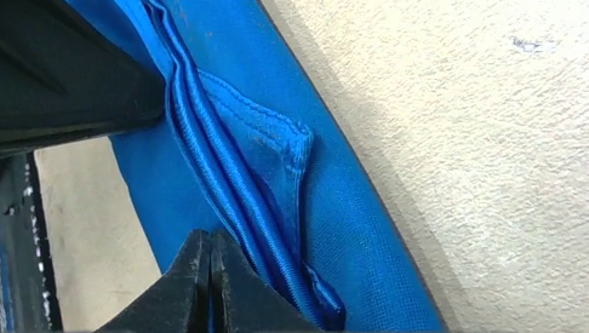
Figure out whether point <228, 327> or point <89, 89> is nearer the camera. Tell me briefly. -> Should be point <228, 327>.
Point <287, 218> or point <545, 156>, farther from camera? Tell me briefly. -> My answer is point <287, 218>.
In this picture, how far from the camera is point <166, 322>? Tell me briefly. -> Maybe 7.8cm.
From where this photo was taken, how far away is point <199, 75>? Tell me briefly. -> Roughly 15.8cm.
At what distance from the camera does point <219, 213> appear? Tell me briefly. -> Roughly 14.5cm.
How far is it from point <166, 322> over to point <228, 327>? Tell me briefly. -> roughly 1.0cm
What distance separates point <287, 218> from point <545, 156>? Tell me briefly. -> approx 5.8cm
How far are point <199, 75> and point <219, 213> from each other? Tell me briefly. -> roughly 4.3cm
